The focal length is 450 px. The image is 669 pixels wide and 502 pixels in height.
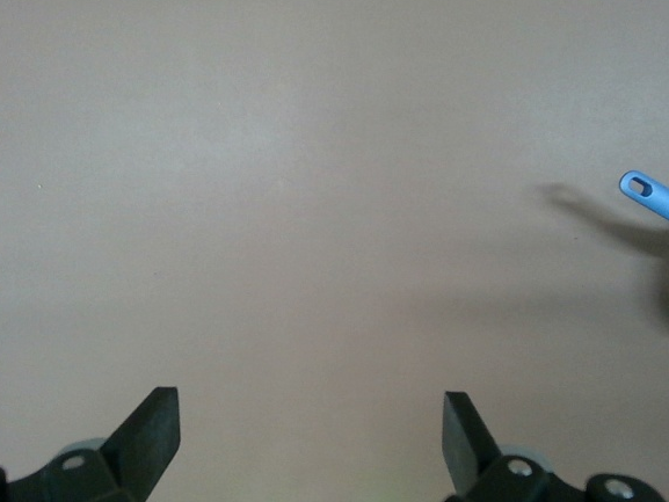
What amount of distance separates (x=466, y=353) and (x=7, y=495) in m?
0.608

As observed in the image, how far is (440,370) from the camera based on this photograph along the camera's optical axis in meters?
0.648

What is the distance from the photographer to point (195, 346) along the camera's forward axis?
0.668 metres

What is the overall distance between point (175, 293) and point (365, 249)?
0.933 feet

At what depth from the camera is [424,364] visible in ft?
2.128

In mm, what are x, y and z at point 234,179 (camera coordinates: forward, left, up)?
(628, 139, 100)

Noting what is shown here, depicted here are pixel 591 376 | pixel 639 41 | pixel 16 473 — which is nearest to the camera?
pixel 639 41

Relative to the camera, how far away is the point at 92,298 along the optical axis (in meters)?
0.667

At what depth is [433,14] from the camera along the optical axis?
1.905 ft

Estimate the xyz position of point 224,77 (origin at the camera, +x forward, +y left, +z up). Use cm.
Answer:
(60.9, 15.0, 23.7)

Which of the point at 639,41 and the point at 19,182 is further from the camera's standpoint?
the point at 19,182

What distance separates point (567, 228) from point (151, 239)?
0.585m

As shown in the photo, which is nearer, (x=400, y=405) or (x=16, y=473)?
(x=400, y=405)

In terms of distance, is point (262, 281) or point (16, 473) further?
point (16, 473)

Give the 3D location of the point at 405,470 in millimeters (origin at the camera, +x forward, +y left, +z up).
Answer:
(675, -107, -330)

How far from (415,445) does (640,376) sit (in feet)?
1.104

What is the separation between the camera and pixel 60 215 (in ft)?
2.136

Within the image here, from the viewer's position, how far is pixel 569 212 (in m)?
0.605

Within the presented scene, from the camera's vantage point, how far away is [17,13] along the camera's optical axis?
24.16 inches

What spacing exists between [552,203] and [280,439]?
52.2 cm

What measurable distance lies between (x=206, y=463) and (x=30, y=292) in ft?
1.215

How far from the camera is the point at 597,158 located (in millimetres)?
593

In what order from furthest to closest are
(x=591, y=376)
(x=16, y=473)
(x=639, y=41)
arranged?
(x=16, y=473), (x=591, y=376), (x=639, y=41)
